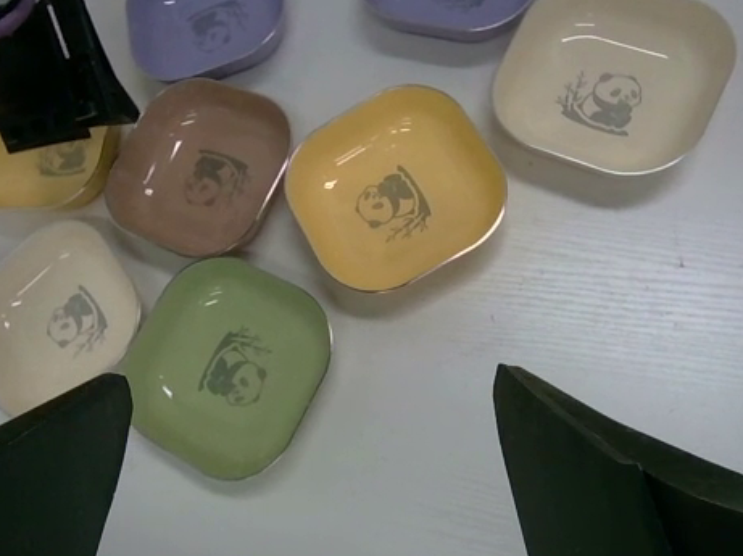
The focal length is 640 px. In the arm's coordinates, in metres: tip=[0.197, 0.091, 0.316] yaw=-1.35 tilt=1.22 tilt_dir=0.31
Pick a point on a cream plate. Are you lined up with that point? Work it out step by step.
Cream plate: at (614, 70)
Where the gripper would land if lowered straight down: (440, 472)
Offset right in the picture: about 0.148 m
Offset up in the picture: about 0.278 m
Picture right, in the arm's axes = (cos(yaw), sin(yaw)) = (cos(-1.35), sin(-1.35)) = (0.219, -0.976)
Picture up, in the arm's axes = (-sin(yaw), cos(yaw)) = (0.976, 0.219)
Move = offset right * picture right + offset up * picture up = 0.148 * (0.219, -0.976) + 0.278 * (0.976, 0.219) = (0.304, -0.084) m
Goal = tip + move = (0.197, 0.091) + (0.304, -0.084) = (0.501, 0.007) m
Distance to move = sqrt(0.304^2 + (-0.084)^2) = 0.315 m
Lined up (within 0.02 m)? 0.315 >= 0.02, so no
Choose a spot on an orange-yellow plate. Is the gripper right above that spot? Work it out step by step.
Orange-yellow plate: at (397, 184)
Where the gripper would land if lowered straight down: (440, 472)
Offset right in the picture: about -0.017 m
Offset up in the picture: about 0.211 m
Picture right, in the arm's axes = (cos(yaw), sin(yaw)) = (cos(-1.35), sin(-1.35)) = (0.219, -0.976)
Picture up, in the arm's axes = (-sin(yaw), cos(yaw)) = (0.976, 0.219)
Move = offset right * picture right + offset up * picture up = -0.017 * (0.219, -0.976) + 0.211 * (0.976, 0.219) = (0.202, 0.063) m
Goal = tip + move = (0.197, 0.091) + (0.202, 0.063) = (0.399, 0.154) m
Distance to move = sqrt(0.202^2 + 0.063^2) = 0.212 m
Lined up (within 0.02 m)? 0.212 >= 0.02, so no
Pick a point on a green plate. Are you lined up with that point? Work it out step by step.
Green plate: at (224, 365)
Where the gripper would land if lowered straight down: (440, 472)
Offset right in the picture: about -0.154 m
Offset up in the picture: about 0.082 m
Picture right, in the arm's axes = (cos(yaw), sin(yaw)) = (cos(-1.35), sin(-1.35)) = (0.219, -0.976)
Picture up, in the arm's axes = (-sin(yaw), cos(yaw)) = (0.976, 0.219)
Move = offset right * picture right + offset up * picture up = -0.154 * (0.219, -0.976) + 0.082 * (0.976, 0.219) = (0.046, 0.168) m
Goal = tip + move = (0.197, 0.091) + (0.046, 0.168) = (0.243, 0.259) m
Distance to move = sqrt(0.046^2 + 0.168^2) = 0.174 m
Lined up (within 0.02 m)? 0.174 >= 0.02, so no
